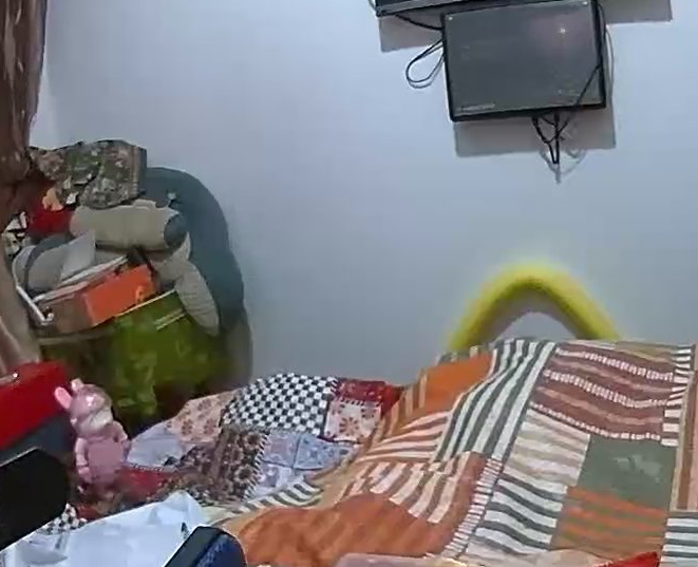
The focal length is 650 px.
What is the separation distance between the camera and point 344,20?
67.44 inches

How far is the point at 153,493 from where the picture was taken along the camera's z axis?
1.090 m

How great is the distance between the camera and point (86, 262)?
179.7cm

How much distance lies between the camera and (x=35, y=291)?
1.828 meters

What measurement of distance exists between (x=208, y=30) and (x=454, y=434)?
5.213 ft

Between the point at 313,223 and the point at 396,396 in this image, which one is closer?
the point at 396,396

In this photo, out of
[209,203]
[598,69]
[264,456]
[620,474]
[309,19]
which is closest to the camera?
[620,474]

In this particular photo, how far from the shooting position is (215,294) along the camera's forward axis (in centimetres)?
188.8

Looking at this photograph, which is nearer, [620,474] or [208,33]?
[620,474]

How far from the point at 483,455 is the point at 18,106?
2.068 meters

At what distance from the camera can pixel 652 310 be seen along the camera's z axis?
156.7cm

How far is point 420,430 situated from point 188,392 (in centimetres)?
81.9

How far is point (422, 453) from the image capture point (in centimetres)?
77.2

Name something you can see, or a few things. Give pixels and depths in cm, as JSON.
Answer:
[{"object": "striped patchwork bedspread", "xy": [642, 460], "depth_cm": 67.9}]

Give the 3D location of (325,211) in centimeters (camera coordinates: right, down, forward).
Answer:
(-7.0, -20.4, 186.5)

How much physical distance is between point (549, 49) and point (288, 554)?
1.308m

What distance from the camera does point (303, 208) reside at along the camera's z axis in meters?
1.893

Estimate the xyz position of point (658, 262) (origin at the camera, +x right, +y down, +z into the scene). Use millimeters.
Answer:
(779, -66, 1529)
